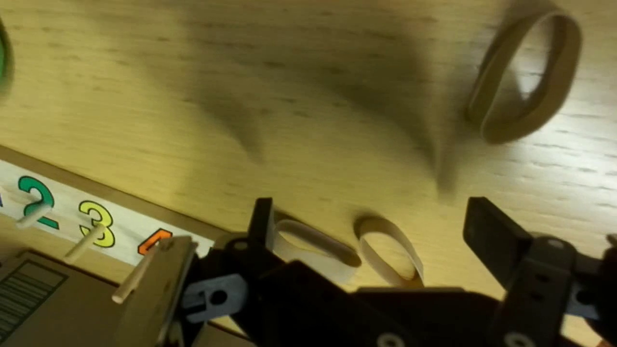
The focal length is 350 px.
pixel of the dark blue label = no dark blue label in this image
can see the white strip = yes
